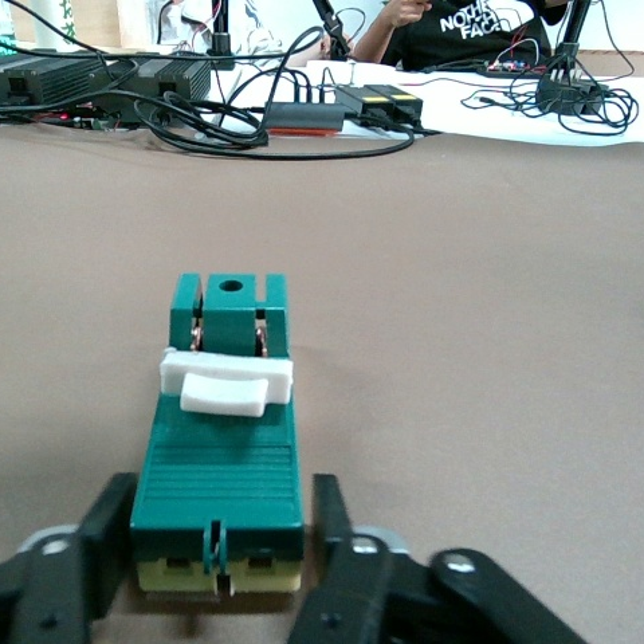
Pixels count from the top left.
Question: Grasp planning: width of the load switch near (220, 458)? In mm, please. Roughly is fine. Just the number.
Answer: 42

Question: What's the depth of the load switch near (220, 458) in this frame? In mm, please. Roughly is fine. Just the number.
Answer: 144

Question: What's the overall length of the load switch near (220, 458)? In mm, please. Roughly is fine. Just the number.
Answer: 108

